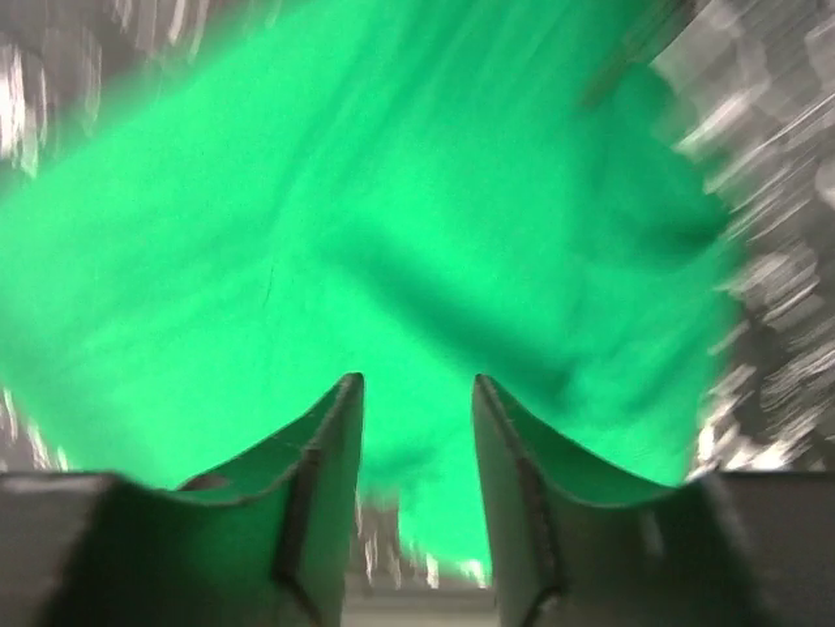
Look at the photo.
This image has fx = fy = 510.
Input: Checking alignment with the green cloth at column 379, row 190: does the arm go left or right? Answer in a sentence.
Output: The green cloth at column 379, row 190 is positioned to the gripper's left.
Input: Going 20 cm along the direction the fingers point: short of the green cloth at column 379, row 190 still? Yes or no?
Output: no
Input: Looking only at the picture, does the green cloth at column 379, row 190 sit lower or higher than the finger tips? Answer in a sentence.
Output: The green cloth at column 379, row 190 is higher in the picture.
